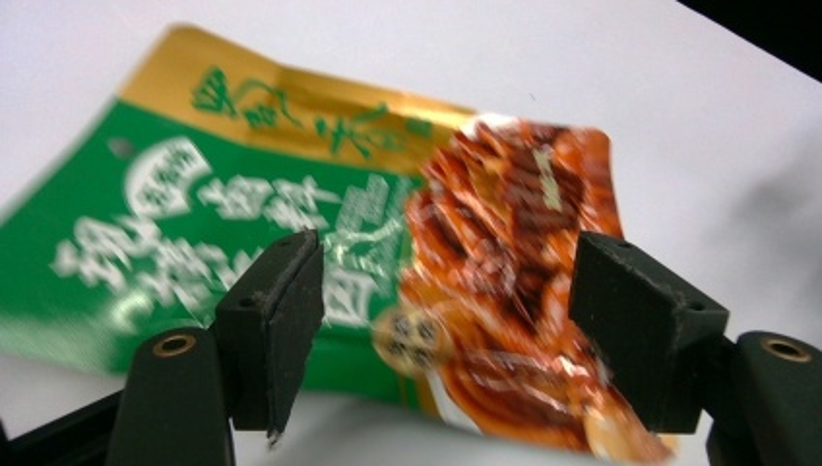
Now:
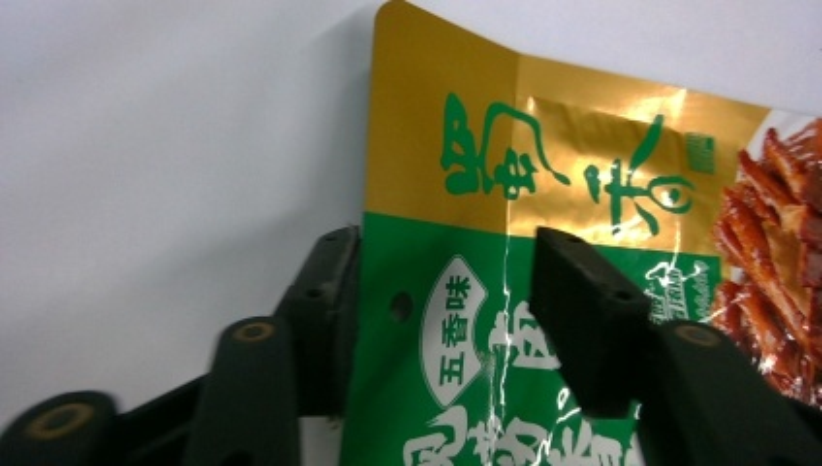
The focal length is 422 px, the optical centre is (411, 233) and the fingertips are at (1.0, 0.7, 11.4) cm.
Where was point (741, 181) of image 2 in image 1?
[453, 144]
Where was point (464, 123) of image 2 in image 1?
[221, 80]
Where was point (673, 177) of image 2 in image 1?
[390, 134]
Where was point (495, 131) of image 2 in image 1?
[247, 90]
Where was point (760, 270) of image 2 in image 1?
[458, 186]
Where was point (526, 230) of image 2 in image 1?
[263, 144]
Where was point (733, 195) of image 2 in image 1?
[445, 150]
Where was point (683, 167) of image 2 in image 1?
[400, 130]
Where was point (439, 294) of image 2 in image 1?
[157, 151]
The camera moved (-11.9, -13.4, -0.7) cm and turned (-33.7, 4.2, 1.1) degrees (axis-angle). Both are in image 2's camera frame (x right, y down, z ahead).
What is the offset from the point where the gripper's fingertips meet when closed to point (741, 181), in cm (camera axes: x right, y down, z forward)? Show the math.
In image 1: (453, 144)
Lens distortion: small
With the camera's turn undone = (453, 144) rotated by (33.7, -4.2, -1.1) degrees = (426, -197)
Shift in y = -197 - 181 = -378 px
Pixels from centre = -197 - 233 = -430 px
Depth = (focal length * move down - pixels from centre * move ahead) / shift = (422 * (-13.4) - (-430) * (-0.7)) / (-378) = (-5654.8 - 301) / (-378) = -5955.8 / (-378) = 15.8 cm
Right of the camera = (x - centre x) * depth / focal length = (741 - 411) * 15.8 / 422 = 12.4 cm
Down from the camera = (y - centre y) * depth / focal length = (181 - 233) * 15.8 / 422 = -1.9 cm
Offset = (right, down, depth) - fingertips = (12.4, -1.9, 15.8) - (1.0, 0.7, 11.4) = (11.4, -2.6, 4.4) cm
Is that point where the fingertips would close? no
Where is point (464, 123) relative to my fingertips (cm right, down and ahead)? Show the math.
In image 1: (221, 80)
Lens distortion: small
With the camera's turn undone = (221, 80) rotated by (33.7, -4.2, -1.1) degrees = (43, -357)
Shift in y = -357 - 123 = -480 px
Pixels from centre = -357 - 233 = -590 px
Depth = (focal length * move down - pixels from centre * move ahead) / shift = (422 * (-13.4) - (-590) * (-0.7)) / (-480) = (-5654.8 - 413) / (-480) = -6067.8 / (-480) = 12.6 cm
Right of the camera = (x - centre x) * depth / focal length = (464 - 411) * 12.6 / 422 = 1.6 cm
Down from the camera = (y - centre y) * depth / focal length = (123 - 233) * 12.6 / 422 = -3.3 cm
Offset = (right, down, depth) - fingertips = (1.6, -3.3, 12.6) - (1.0, 0.7, 11.4) = (0.6, -4.0, 1.2) cm
Is that point where the fingertips would close? no
